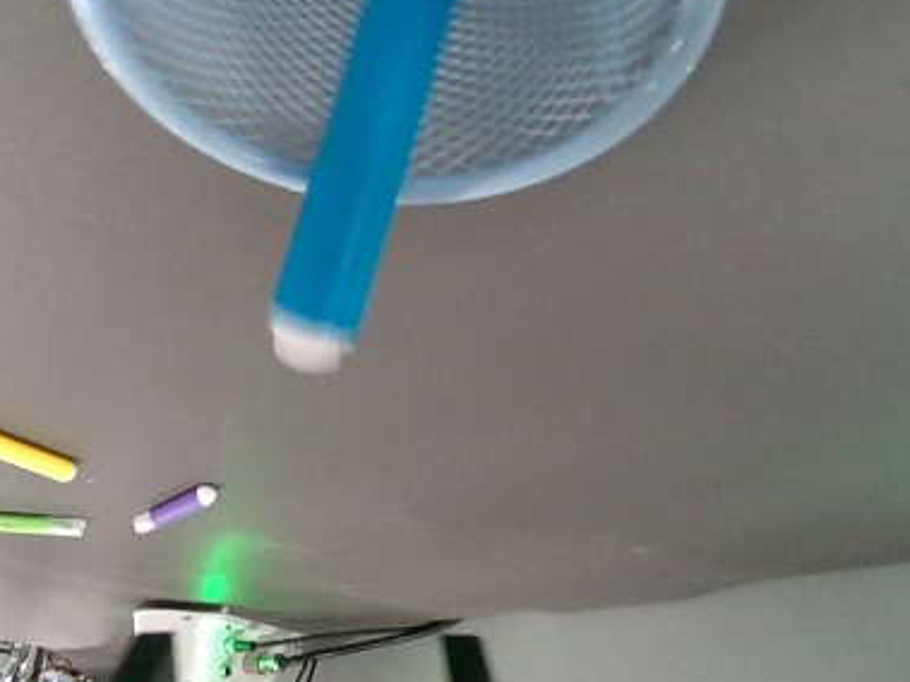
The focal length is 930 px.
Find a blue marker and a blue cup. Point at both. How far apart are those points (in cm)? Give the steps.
Blue marker: pixel (390, 80), depth ≈ 13.4 cm
Blue cup: pixel (174, 8), depth ≈ 14.8 cm
Offset in the image plane ≈ 3.8 cm
Depth offset = 14.8 - 13.4 = 1.4 cm
Straight-line distance = √(offset in the image plane² + depth offset²) = √(3.8² + 1.4²) = 4.0 cm
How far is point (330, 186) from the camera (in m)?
0.134
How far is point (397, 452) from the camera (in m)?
0.583
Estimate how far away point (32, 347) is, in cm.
48.1
